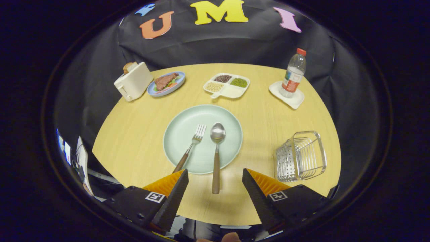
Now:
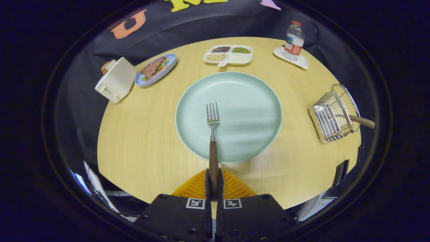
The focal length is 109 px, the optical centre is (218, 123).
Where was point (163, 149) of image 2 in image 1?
[150, 151]
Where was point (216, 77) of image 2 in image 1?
[204, 108]
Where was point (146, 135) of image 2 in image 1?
[142, 138]
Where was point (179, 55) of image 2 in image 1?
[189, 74]
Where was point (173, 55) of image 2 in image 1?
[183, 74]
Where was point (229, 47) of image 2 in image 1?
[230, 77]
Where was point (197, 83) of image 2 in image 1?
[188, 110]
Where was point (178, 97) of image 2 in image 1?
[173, 116]
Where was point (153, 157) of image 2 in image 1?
[142, 154]
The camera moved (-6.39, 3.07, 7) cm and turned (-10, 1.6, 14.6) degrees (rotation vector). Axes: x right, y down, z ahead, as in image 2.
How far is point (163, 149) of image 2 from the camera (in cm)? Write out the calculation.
In image 1: (150, 151)
Lens distortion: too large to triangulate
Depth by eye: about 20.6 cm
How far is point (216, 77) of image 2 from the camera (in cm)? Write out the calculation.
In image 1: (204, 108)
Lens distortion: too large to triangulate
Depth by eye: about 23.3 cm
